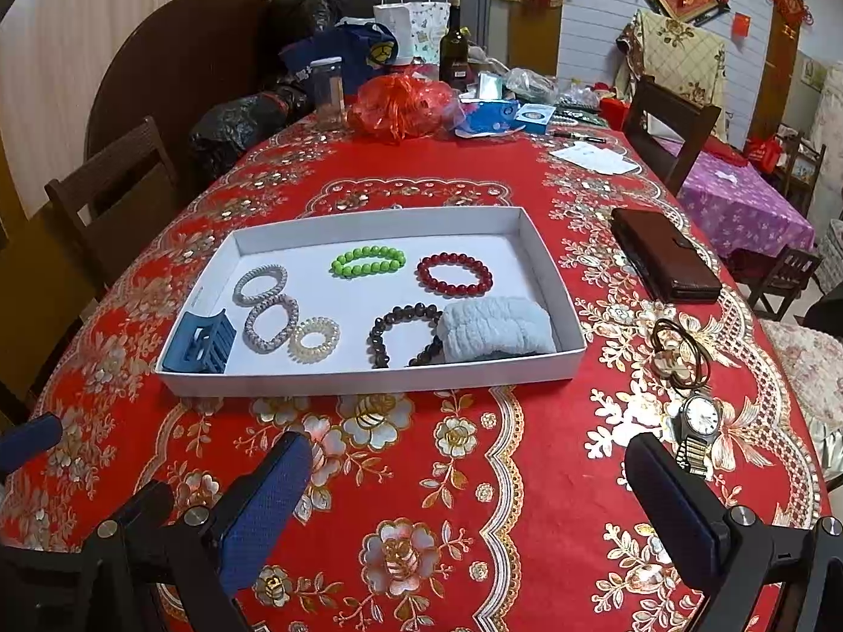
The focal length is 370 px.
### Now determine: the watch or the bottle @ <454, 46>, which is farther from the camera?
The bottle

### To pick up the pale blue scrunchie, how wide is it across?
4.4 centimeters

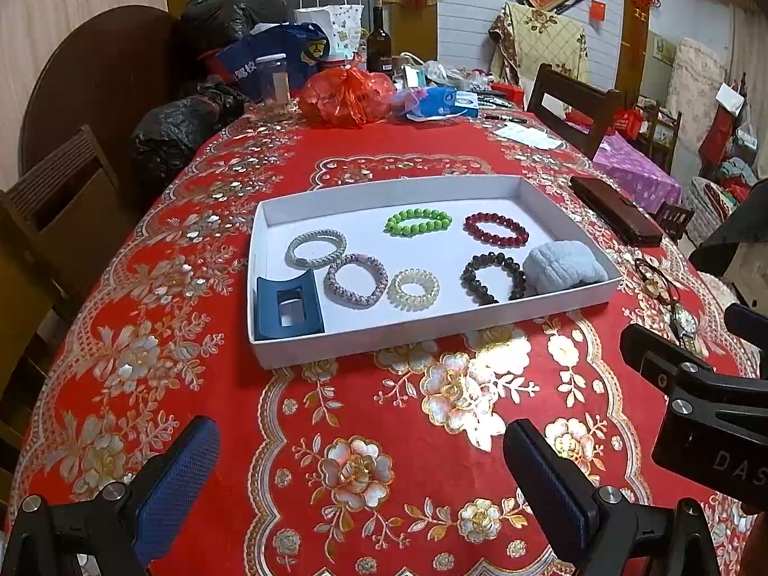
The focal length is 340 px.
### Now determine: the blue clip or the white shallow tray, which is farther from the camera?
The white shallow tray

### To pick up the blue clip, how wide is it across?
4.9 centimeters

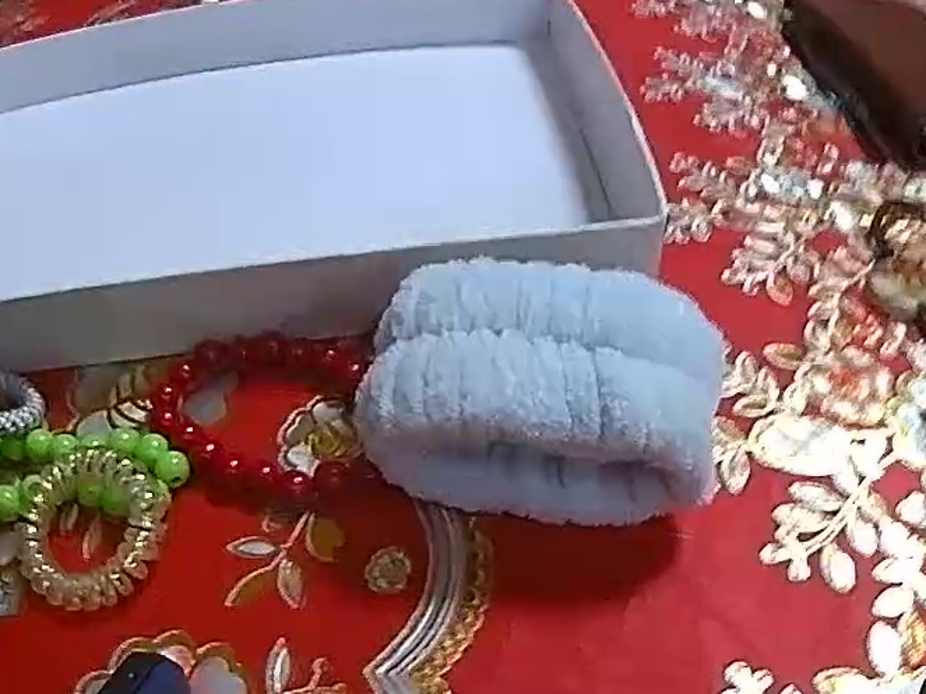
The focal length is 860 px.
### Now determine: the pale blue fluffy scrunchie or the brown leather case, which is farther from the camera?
The brown leather case

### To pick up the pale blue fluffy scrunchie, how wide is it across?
7.5 centimeters

